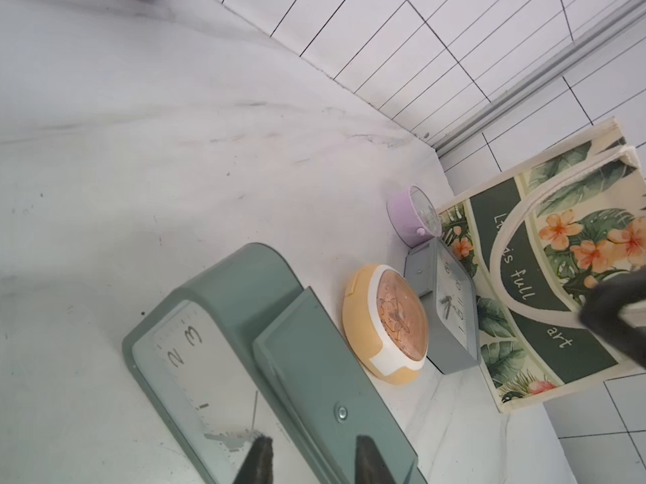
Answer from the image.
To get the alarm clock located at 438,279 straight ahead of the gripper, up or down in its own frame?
Down

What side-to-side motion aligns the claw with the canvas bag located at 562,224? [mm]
287 millimeters to the right

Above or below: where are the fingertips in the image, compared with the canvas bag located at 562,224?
Below

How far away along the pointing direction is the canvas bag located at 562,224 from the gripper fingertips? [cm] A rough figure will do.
29 centimeters

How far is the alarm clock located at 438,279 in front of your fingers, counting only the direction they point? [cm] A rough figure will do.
28 centimeters

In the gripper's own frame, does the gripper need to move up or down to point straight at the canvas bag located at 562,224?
Down

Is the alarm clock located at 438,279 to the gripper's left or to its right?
Right

